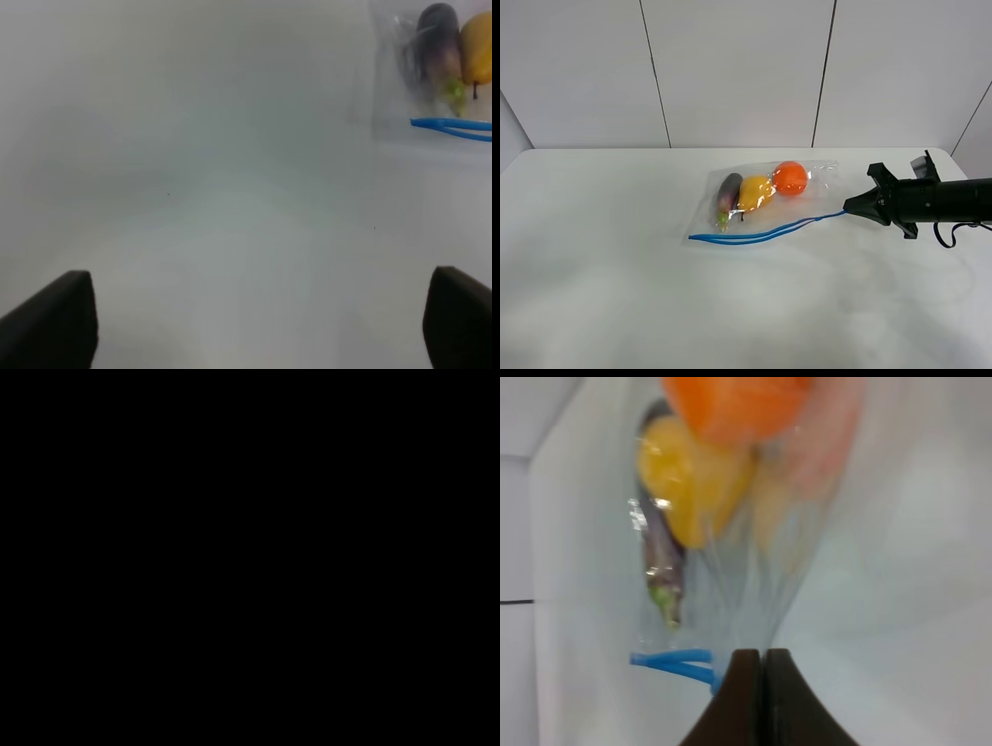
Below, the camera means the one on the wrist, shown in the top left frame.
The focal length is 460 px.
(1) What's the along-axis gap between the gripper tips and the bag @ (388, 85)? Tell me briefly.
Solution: 16.0 in in the pointing direction.
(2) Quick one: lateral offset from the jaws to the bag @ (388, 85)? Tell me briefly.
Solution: Around 5.8 in right.
